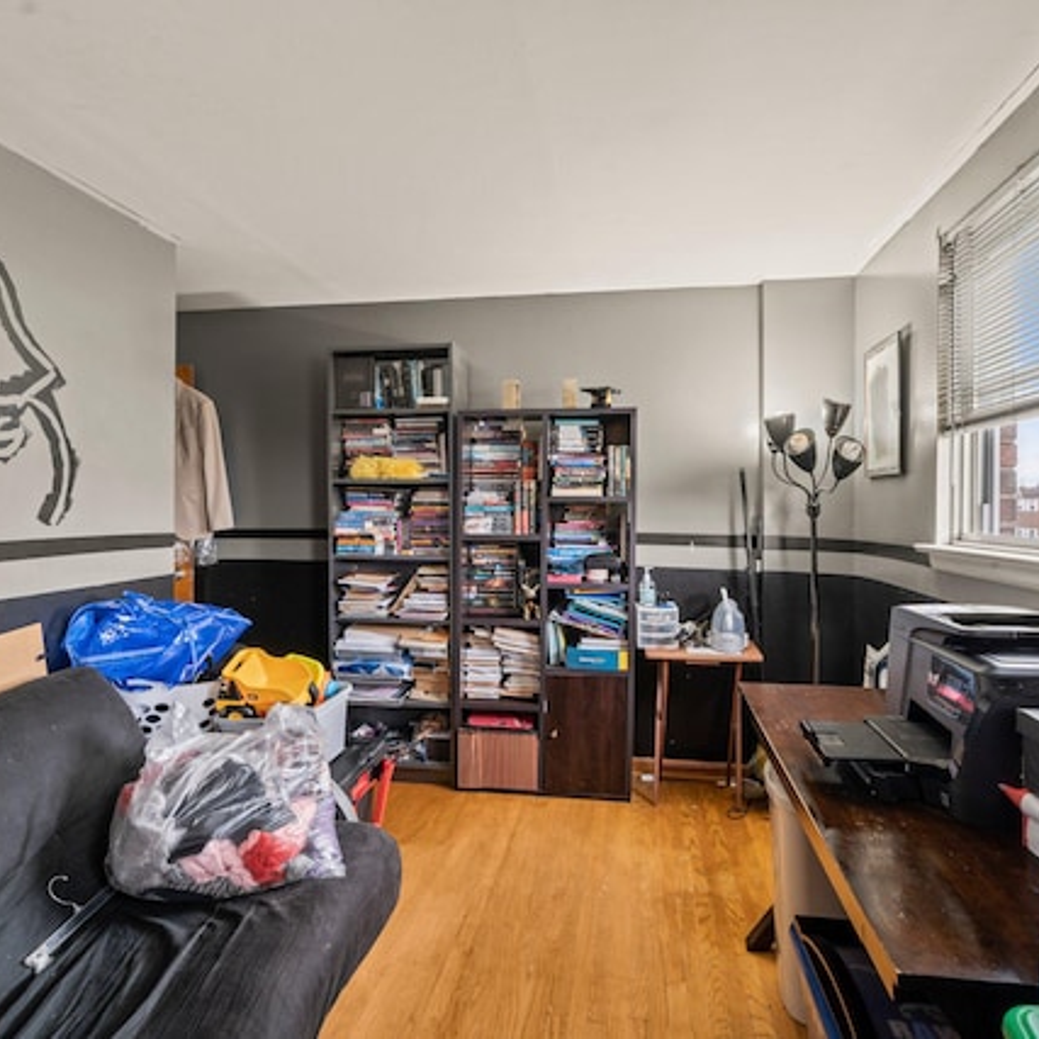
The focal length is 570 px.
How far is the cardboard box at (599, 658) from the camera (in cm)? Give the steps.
Opposite edges: (565, 658), (627, 660)
True size ≈ 28.6 cm
Size in the image = √((627 - 565)² + (660 - 658)²) = 62 px
Distance = focal length · true size / size in the image = 570 · 28.6 / 62 = 262.9 cm
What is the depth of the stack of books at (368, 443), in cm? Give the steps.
Opposite edges: (368, 417), (368, 477)
True size ≈ 30.4 cm
Size in the image = 477 - 417 = 60 px
Distance = focal length · true size / size in the image = 570 · 30.4 / 60 = 288.8 cm
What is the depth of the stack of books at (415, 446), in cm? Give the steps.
Opposite edges: (423, 416), (423, 477)
True size ≈ 29.9 cm
Size in the image = 477 - 416 = 61 px
Distance = focal length · true size / size in the image = 570 · 29.9 / 61 = 279.4 cm
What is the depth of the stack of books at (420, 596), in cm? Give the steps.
Opposite edges: (391, 609), (448, 609)
True size ≈ 28.2 cm
Size in the image = 448 - 391 = 57 px
Distance = focal length · true size / size in the image = 570 · 28.2 / 57 = 282.0 cm
